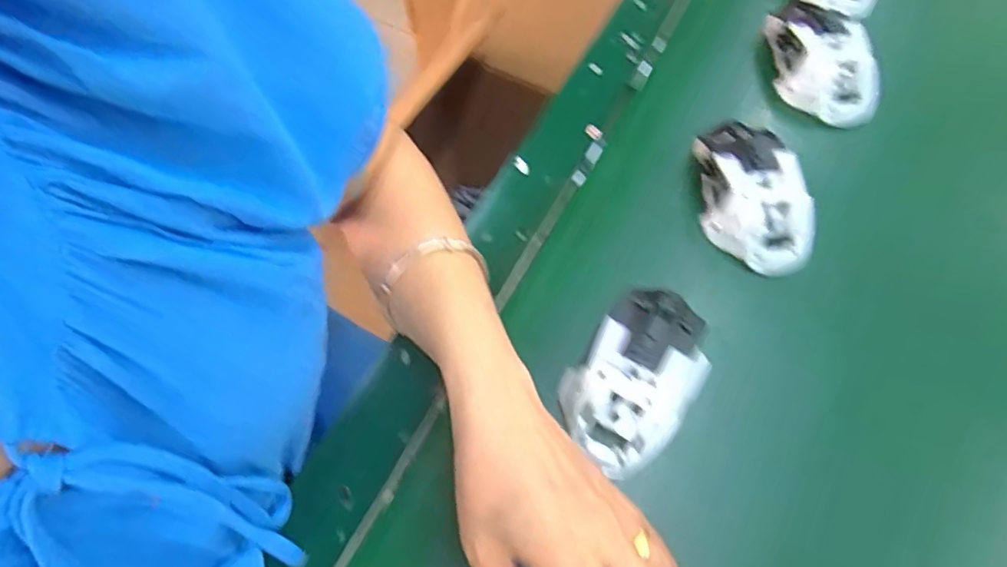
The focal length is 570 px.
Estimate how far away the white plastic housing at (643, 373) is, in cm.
33.2
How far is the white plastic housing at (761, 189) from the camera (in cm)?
38.9
